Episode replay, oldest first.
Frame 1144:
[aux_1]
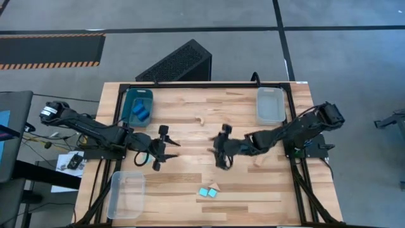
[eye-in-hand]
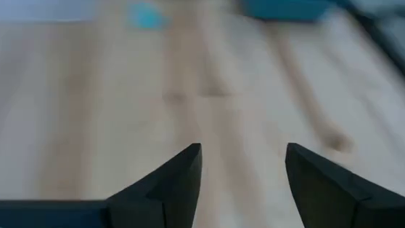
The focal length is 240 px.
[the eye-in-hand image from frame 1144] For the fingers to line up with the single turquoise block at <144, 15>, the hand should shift 13.8 cm left.
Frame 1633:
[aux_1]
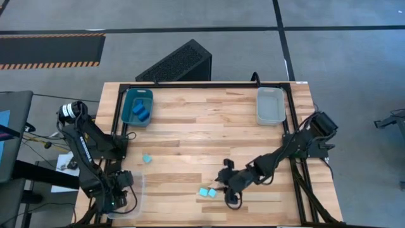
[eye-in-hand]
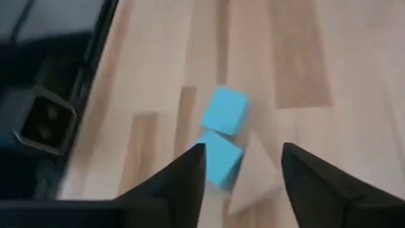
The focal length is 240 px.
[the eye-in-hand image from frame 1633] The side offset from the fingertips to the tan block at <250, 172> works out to 0.9 cm right.
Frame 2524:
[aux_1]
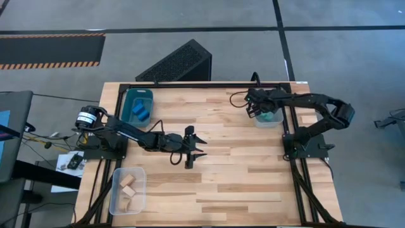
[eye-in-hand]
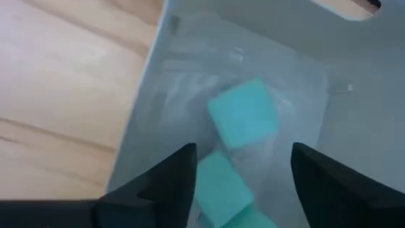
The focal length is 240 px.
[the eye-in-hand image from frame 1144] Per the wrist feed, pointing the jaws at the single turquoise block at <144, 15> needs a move up.
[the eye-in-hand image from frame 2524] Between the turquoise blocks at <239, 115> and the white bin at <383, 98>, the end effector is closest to the turquoise blocks.
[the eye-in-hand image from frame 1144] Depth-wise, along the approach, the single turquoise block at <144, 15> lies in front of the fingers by 31.8 cm.
